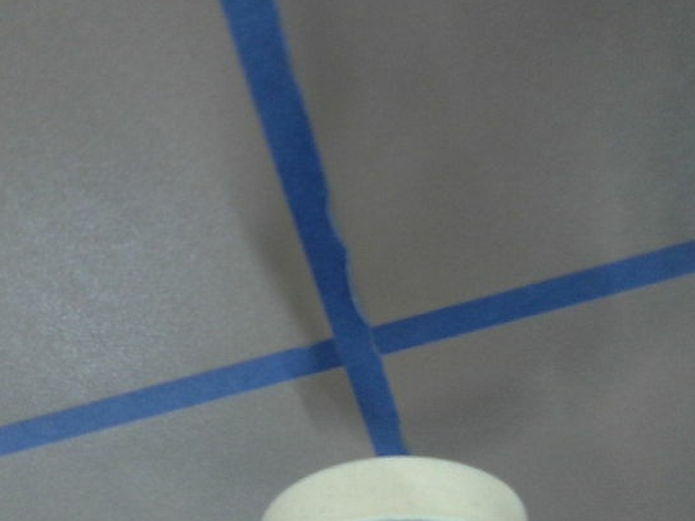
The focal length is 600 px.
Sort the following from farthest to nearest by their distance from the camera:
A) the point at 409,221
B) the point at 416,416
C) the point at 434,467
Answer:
the point at 416,416
the point at 409,221
the point at 434,467

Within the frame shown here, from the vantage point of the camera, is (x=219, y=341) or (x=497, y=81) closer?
(x=497, y=81)

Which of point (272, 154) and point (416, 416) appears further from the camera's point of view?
point (416, 416)

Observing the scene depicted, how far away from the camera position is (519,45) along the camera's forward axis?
0.443 feet

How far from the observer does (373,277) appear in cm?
16.4

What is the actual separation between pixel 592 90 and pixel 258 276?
96mm

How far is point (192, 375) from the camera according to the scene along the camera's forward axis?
0.582 ft

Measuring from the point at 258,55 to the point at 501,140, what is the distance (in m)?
0.06

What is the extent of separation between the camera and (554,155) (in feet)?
0.49

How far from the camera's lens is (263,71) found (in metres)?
0.14

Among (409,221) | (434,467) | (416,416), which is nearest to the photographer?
(434,467)

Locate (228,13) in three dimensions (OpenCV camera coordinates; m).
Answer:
(-0.026, -0.054, 0.129)

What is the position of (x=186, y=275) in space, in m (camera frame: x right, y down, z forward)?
(-0.043, 0.004, 0.160)

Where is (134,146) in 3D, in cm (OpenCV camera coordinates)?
(-5.1, -2.7, 14.2)

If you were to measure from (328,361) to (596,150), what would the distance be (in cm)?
9.3

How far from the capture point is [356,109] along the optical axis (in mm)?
141

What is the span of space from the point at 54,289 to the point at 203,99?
0.226 ft

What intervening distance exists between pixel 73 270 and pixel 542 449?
0.15 metres

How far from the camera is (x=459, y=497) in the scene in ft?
0.40

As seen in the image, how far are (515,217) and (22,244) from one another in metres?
0.13

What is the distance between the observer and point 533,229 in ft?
0.52

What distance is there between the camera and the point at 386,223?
15.6 cm
